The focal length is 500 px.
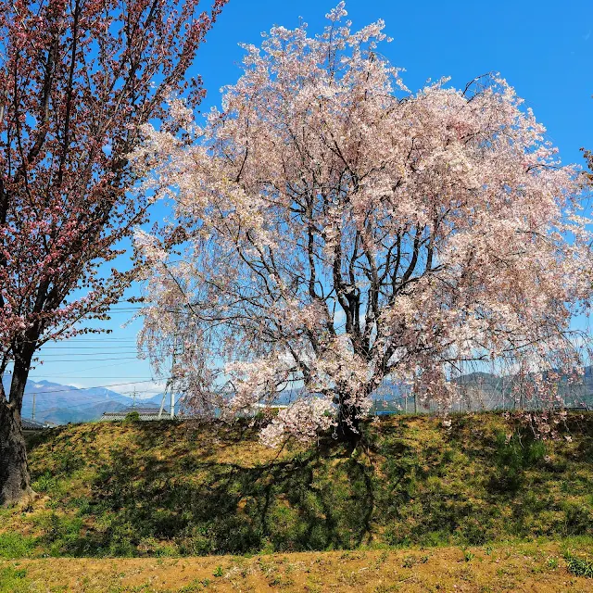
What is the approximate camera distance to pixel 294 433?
1245cm

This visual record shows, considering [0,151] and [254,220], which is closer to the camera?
[254,220]

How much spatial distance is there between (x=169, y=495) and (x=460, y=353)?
8738 millimetres

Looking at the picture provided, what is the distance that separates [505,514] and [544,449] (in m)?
2.74

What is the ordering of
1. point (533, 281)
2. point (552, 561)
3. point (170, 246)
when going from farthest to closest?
point (170, 246)
point (533, 281)
point (552, 561)

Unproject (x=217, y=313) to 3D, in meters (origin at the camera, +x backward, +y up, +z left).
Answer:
(-13.68, -0.46, 2.15)

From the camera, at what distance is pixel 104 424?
1858cm

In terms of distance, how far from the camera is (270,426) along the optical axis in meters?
12.1

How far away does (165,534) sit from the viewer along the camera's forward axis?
1266 centimetres

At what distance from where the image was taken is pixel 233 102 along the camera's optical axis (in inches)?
568

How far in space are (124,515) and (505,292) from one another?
11.6 meters

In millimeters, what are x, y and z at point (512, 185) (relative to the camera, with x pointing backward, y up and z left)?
(-14125, 3100, -6057)

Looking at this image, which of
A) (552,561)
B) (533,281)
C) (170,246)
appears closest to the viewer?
(552,561)

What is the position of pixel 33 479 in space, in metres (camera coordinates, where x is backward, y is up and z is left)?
(-15.78, -5.72, 8.22)

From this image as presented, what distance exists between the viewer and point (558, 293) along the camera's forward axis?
13.0 m

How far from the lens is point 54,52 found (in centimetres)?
1519

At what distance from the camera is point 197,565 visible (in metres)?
10.4

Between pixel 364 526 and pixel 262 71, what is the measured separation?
1254 centimetres

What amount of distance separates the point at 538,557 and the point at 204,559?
6703mm

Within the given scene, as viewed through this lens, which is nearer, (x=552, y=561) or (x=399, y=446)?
(x=552, y=561)

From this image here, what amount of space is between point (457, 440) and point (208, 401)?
7546mm

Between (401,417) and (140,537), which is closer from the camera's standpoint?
(140,537)

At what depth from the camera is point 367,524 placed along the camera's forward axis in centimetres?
1238
